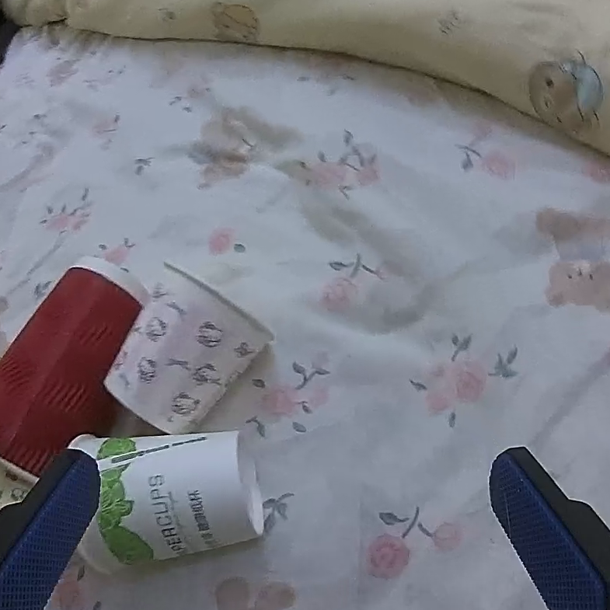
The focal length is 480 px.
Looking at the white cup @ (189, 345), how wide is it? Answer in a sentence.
The physical width of the white cup @ (189, 345) comes out to 5 cm.

